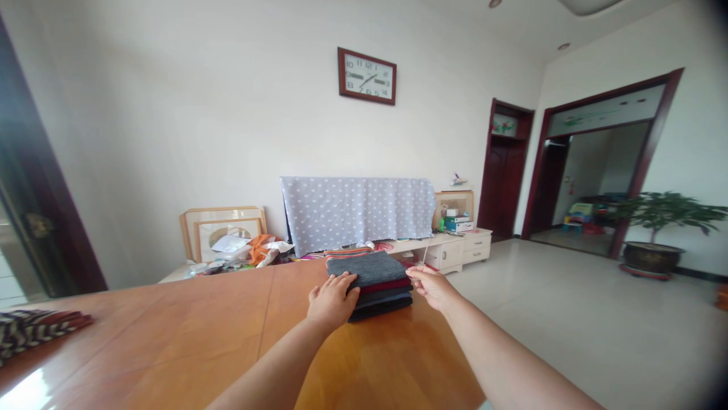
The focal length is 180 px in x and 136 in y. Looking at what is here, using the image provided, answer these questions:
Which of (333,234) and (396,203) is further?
(396,203)

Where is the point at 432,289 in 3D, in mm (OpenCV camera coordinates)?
(142, 222, 385)

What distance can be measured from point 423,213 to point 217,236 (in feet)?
6.130

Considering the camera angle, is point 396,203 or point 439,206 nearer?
point 396,203

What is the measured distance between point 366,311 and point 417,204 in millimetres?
1407

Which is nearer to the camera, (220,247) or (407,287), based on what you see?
(407,287)

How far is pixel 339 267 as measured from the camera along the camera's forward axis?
0.508 meters

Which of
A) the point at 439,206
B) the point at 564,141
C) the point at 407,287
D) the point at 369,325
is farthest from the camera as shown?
the point at 564,141

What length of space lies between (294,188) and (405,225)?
106.8 centimetres

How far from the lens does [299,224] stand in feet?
4.266

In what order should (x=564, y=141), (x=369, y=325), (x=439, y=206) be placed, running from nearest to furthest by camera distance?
1. (x=369, y=325)
2. (x=439, y=206)
3. (x=564, y=141)

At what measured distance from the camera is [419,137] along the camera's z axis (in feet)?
5.939

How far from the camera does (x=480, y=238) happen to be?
6.685 ft

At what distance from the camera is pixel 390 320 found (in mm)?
442

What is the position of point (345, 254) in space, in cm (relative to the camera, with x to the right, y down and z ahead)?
(-7.8, 22.4, 69.4)

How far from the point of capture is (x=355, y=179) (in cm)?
140.6

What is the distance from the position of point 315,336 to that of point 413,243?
153.0 cm

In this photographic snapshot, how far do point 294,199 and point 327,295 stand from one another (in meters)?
1.040

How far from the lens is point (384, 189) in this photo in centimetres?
152.7

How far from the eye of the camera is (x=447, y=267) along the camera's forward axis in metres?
1.842

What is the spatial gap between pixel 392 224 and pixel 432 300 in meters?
1.264

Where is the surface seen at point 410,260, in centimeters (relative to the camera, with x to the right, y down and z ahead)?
(47.4, 70.3, 190.1)

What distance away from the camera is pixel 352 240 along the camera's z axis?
4.978 ft
